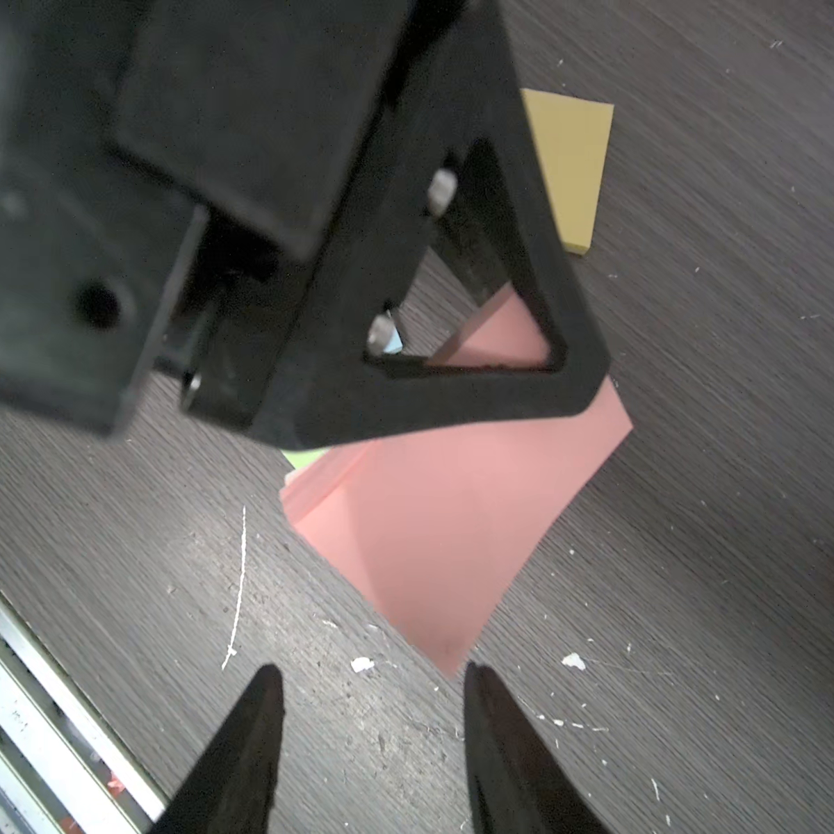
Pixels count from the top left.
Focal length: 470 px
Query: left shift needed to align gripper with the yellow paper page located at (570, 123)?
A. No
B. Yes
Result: A
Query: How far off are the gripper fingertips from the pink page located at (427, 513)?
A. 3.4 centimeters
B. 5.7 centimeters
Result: A
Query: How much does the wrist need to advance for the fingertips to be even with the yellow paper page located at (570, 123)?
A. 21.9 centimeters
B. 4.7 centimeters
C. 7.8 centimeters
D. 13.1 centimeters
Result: A
